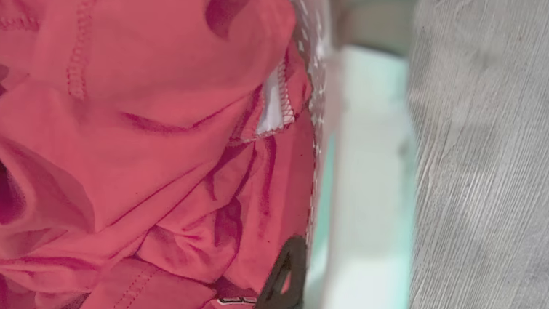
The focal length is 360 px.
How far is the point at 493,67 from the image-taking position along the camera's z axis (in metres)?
0.377

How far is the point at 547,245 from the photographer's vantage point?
0.373 meters

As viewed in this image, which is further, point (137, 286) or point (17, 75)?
point (137, 286)

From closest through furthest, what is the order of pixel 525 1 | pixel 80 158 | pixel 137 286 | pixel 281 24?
1. pixel 281 24
2. pixel 80 158
3. pixel 137 286
4. pixel 525 1

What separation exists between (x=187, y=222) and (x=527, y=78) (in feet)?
1.274

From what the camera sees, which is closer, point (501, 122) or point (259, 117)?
point (259, 117)

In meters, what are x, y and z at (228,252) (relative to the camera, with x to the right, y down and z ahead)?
(-0.025, 0.054, 0.198)

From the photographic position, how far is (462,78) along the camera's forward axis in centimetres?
38.3

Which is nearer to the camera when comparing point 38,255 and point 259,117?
point 259,117

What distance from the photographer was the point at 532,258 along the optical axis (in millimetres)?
378

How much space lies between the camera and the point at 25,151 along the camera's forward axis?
17.0 cm

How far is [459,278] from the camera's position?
39.5 cm

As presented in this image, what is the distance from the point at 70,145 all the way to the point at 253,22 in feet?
0.314

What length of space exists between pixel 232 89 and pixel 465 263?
376mm

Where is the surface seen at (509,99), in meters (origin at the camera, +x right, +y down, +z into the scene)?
(0.259, -0.062, 0.375)

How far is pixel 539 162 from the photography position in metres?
0.371

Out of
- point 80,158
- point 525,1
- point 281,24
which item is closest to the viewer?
point 281,24

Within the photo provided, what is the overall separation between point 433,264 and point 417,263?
0.062 feet

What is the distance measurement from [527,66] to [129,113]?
1.326 feet

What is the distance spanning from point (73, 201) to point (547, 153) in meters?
0.445

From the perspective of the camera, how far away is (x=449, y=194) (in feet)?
1.285

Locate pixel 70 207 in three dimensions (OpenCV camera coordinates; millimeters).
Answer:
(-97, 26, 180)

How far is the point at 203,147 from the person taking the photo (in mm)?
162
